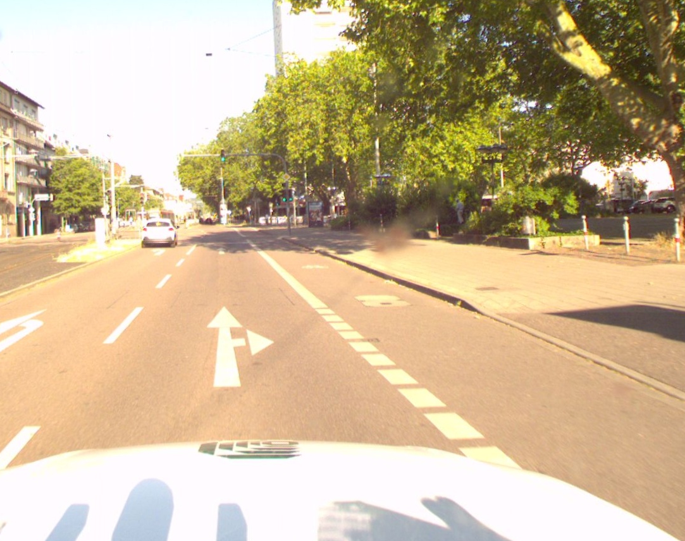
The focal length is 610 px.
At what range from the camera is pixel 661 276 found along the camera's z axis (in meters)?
12.7

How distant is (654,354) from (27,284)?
40.6ft

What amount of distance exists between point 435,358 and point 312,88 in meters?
48.6

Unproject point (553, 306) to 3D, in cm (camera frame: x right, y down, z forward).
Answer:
(312, 50, 1025)

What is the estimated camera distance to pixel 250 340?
7.83 meters

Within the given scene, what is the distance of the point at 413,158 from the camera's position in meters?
66.0

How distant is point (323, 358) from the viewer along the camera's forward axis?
696 centimetres

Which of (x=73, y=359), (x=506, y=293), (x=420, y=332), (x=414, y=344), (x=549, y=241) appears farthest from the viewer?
(x=549, y=241)

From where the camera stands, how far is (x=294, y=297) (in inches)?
484

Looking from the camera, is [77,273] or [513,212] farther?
[513,212]

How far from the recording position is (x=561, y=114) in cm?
2500

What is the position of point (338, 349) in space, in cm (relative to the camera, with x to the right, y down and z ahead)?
(-11, 91, 744)

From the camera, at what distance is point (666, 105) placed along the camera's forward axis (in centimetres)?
1747

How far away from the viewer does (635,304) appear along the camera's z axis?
9.96 meters

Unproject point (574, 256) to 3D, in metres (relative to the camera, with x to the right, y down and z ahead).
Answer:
(5.79, -0.44, 17.15)

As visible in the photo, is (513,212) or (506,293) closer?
(506,293)

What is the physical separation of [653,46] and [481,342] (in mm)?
13254

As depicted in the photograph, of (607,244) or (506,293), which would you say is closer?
(506,293)

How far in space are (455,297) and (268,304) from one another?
10.7 ft

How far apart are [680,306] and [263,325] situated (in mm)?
5774

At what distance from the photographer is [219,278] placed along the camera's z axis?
1600cm

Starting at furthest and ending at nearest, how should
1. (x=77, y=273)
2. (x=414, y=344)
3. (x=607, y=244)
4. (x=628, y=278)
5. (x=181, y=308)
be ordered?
(x=607, y=244) > (x=77, y=273) > (x=628, y=278) > (x=181, y=308) > (x=414, y=344)

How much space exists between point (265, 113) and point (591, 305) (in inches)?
1926
